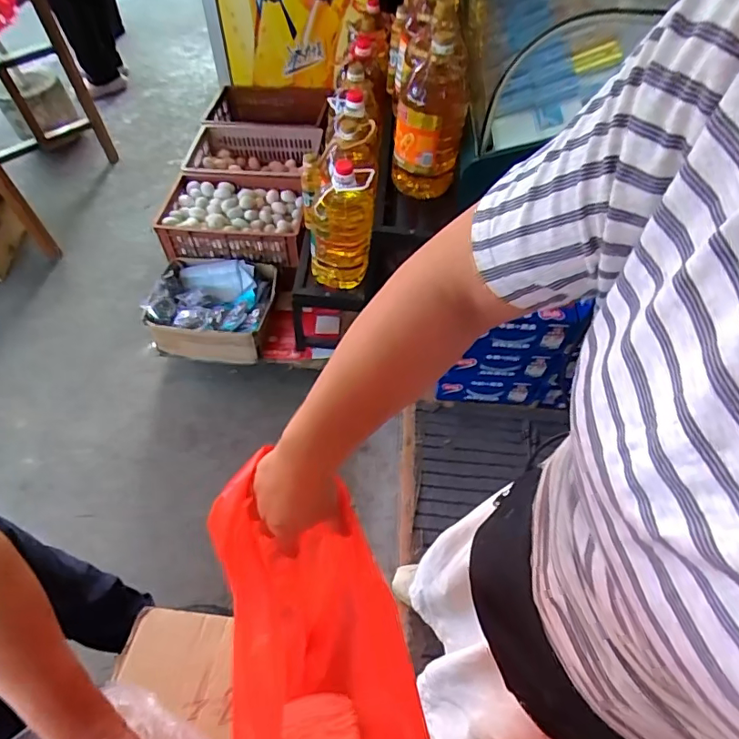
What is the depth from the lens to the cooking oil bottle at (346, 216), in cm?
132.4
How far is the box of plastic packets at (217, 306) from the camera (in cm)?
157.0
